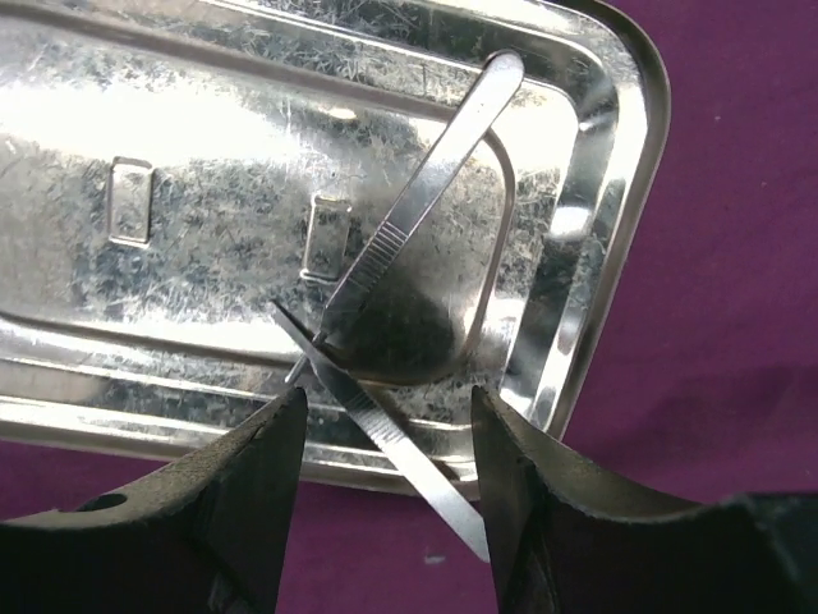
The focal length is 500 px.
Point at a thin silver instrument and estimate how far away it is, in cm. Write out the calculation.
Position in the image: (499, 82)
Edge pixels: (325, 340), (516, 54)
Apparent span = sqrt((516 - 325)**2 + (340 - 54)**2) = 344 px
Physical span ~ 10.7 cm
Depth = focal length * physical span / apparent span = 500 * 10.7 / 344 = 15.6 cm
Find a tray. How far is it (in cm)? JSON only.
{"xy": [206, 156], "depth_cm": 14.8}
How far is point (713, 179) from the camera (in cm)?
16.3
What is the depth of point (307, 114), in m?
0.147
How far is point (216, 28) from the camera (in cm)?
13.8
